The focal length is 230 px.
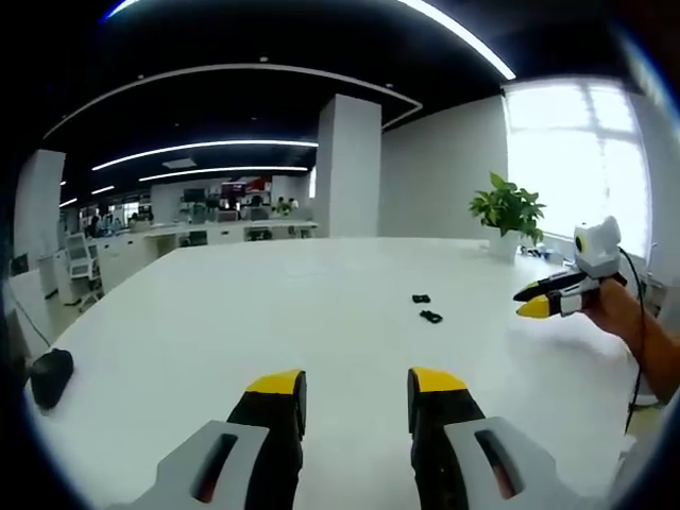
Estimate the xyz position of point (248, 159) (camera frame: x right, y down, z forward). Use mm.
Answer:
(-2450, -2552, 4651)

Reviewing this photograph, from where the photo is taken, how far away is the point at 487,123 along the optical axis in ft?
6.58

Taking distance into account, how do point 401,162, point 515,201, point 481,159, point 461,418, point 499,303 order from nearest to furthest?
point 461,418, point 499,303, point 515,201, point 481,159, point 401,162

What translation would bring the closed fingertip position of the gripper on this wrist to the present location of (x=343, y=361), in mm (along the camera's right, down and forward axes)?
(-2, 34, 60)

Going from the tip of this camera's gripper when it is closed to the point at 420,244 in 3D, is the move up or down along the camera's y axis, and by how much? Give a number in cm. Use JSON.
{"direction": "up", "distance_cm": 13.5}

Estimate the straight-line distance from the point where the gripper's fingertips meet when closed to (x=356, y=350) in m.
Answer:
0.09

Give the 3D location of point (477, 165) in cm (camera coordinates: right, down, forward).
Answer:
(161.9, -125.3, 229.2)

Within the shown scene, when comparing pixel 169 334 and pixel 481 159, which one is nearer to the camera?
pixel 169 334

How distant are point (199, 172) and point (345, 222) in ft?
13.93

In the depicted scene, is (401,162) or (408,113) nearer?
(408,113)

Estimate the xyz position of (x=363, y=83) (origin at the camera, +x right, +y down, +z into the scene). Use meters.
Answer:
(0.194, -2.343, 2.202)

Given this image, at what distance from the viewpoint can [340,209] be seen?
2758 millimetres

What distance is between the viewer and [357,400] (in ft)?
0.45

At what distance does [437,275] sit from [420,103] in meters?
3.43

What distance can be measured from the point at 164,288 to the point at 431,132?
12.184 feet

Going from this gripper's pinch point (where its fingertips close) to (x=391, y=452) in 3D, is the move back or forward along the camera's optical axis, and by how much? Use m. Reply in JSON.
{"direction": "back", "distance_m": 0.029}

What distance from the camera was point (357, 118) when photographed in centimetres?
264.3

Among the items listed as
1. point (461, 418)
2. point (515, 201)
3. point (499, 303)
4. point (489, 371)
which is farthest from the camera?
point (515, 201)

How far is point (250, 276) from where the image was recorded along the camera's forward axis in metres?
0.42

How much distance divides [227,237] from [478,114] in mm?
3342

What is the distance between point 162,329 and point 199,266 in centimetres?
34.9

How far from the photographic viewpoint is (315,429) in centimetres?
10.9

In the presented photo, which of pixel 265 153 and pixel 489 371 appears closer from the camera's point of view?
pixel 489 371

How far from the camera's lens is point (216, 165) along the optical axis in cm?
438.1

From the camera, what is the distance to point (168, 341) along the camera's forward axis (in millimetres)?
170

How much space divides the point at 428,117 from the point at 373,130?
1.06 m

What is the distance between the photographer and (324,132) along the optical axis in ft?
9.19
